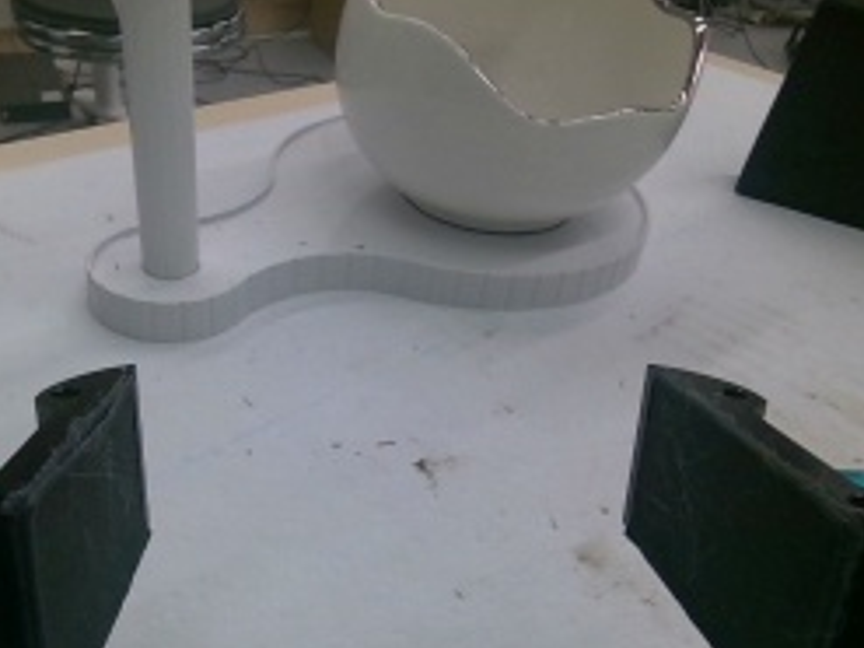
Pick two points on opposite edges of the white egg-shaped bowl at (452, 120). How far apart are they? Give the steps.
Real span ≈ 12.1 cm
Edge pixels: (344, 110), (687, 110)
Span in pixels = 687 - 344 = 343 px
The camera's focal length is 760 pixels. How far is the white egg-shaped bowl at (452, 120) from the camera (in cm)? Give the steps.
Depth = focal length * real span / span in pixels = 760 * 12.1 / 343 = 26.8 cm
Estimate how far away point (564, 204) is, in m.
0.28
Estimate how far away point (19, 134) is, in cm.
186.8
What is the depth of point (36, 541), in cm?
7.4
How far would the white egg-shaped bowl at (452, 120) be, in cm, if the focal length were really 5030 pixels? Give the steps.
Depth = focal length * real span / span in pixels = 5030 * 12.1 / 343 = 177.4 cm
